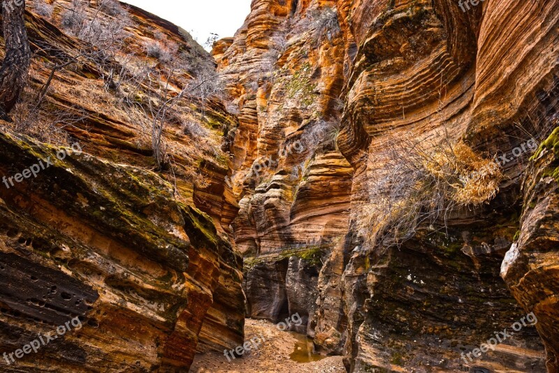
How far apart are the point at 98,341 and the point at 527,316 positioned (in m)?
6.25

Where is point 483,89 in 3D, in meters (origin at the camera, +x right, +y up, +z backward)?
(3.46, 1.65, -6.13)

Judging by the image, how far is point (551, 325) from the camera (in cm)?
368

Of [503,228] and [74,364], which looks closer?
[74,364]

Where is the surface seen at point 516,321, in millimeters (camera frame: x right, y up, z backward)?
(3671, -2092, -5602)

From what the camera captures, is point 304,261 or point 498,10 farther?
point 304,261

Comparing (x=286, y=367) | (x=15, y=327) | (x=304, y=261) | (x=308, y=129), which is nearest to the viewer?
(x=15, y=327)

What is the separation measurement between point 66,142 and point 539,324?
8825mm

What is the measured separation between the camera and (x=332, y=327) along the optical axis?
11.6 meters

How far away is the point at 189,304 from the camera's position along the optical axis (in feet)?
23.7

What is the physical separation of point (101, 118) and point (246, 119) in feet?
66.8

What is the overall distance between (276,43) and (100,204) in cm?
3236

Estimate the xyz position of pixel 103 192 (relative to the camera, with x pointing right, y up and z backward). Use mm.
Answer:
(-2734, -92, -5609)

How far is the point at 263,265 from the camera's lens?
19047mm

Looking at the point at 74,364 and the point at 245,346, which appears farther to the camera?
the point at 245,346

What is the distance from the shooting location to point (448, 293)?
638cm

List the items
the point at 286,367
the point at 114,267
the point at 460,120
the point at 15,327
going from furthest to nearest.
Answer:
the point at 286,367, the point at 460,120, the point at 114,267, the point at 15,327

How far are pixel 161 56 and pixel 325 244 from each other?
15377 millimetres

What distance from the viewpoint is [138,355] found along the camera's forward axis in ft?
17.7

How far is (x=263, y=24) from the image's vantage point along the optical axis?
117ft

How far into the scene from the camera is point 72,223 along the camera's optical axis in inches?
210

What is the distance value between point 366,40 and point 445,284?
6.67 metres

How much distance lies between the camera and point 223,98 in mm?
28719
